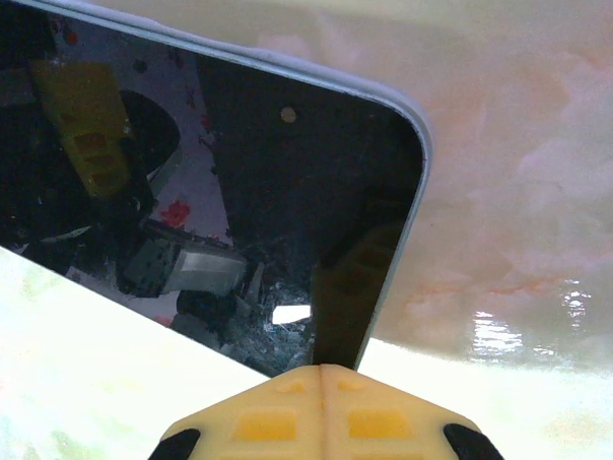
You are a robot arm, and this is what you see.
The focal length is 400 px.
> What's the z-distance of the surface at <246, 6> from the camera (inches)? Answer in JSON.
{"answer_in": 3}
> Estimate how far from the lens the surface at <112, 403> is. Measure in inches. Answer in JSON.
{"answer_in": 6}
> Depth-wise, which is further back, the surface at <462, 450> or the surface at <595, 383>? Answer in JSON.
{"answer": "surface at <595, 383>"}
